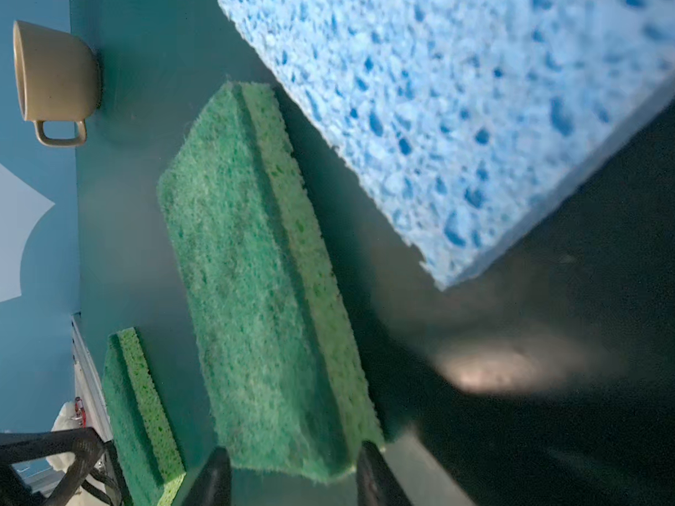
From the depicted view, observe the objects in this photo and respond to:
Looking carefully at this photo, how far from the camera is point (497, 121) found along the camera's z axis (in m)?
0.069

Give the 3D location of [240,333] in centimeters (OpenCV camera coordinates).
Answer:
(-3.4, 2.5, 12.3)

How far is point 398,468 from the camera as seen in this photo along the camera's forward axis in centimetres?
10.8

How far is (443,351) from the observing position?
0.317 feet

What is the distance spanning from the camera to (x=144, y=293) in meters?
0.252

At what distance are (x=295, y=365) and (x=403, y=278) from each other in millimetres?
37

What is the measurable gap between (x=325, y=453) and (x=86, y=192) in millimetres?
382

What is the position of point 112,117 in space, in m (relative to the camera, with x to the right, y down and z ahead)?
(-0.174, -0.098, 0.267)

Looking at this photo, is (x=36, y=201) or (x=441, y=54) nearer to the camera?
(x=441, y=54)

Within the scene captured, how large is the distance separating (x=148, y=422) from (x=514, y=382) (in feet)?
0.772

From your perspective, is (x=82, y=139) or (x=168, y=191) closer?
(x=168, y=191)

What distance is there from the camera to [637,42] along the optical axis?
0.056 meters

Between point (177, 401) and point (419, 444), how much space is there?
6.97 inches

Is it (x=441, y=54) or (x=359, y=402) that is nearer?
(x=441, y=54)

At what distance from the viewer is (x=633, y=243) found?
71mm

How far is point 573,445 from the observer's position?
79mm

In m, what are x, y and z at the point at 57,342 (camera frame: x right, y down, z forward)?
(-0.425, 0.126, 0.504)

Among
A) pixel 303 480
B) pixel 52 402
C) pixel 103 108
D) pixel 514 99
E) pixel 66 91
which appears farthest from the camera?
pixel 52 402

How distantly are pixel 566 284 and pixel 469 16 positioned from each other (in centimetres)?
4.9

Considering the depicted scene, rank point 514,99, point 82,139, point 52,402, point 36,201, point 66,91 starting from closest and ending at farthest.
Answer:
point 514,99
point 66,91
point 82,139
point 36,201
point 52,402

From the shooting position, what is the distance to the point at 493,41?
6.8cm

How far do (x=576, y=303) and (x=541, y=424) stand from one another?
0.081 feet

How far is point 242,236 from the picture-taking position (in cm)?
11.8
